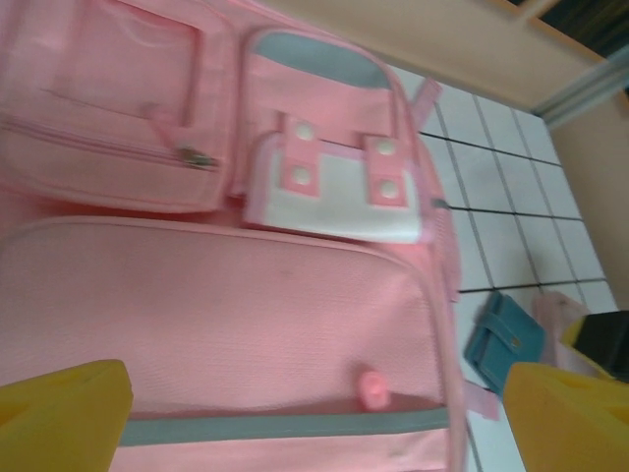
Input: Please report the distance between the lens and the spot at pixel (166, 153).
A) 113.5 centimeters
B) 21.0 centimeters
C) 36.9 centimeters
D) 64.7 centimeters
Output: B
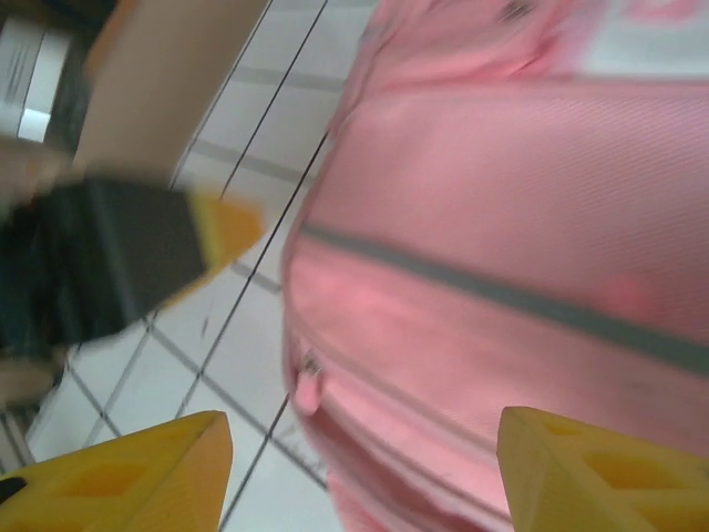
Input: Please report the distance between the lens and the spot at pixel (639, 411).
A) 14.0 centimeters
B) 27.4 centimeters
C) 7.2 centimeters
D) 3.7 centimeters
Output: A
